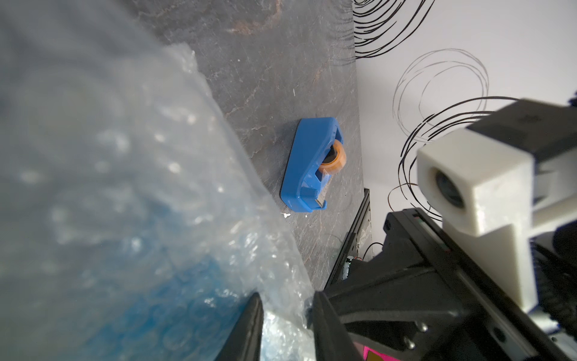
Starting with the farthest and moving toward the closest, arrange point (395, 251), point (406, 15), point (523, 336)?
point (406, 15), point (395, 251), point (523, 336)

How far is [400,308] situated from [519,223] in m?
0.064

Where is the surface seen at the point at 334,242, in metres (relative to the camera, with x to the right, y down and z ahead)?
(0.100, 0.116, 0.419)

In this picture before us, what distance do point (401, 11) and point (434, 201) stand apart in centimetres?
57.6

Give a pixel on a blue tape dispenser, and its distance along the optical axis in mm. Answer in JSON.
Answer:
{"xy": [309, 165], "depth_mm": 245}

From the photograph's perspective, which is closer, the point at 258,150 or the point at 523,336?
the point at 523,336

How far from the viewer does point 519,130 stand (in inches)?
2.79

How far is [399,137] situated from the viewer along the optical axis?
22.41 inches

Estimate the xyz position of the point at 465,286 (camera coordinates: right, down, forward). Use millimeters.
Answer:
(95, 52, 107)

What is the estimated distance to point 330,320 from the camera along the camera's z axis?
0.073 metres

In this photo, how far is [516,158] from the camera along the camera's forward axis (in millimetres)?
65

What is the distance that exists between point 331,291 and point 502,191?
94mm

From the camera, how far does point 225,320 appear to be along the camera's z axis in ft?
0.321

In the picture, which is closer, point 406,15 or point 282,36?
point 282,36

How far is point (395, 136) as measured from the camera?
1.880 feet

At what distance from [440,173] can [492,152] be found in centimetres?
1.6

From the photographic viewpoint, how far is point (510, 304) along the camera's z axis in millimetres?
95

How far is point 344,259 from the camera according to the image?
17.68 inches
